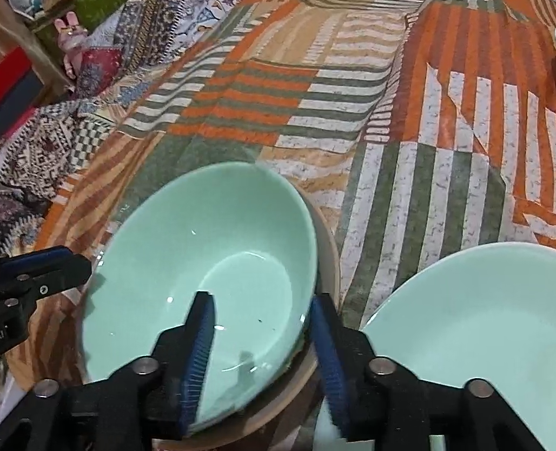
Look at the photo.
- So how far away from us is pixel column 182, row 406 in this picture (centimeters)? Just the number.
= 6.6
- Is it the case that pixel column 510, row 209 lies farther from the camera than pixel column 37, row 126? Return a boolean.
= false
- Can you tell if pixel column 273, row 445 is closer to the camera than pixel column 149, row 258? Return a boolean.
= true
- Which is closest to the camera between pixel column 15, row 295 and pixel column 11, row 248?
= pixel column 15, row 295
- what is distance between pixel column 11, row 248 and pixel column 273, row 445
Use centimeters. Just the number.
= 55.5
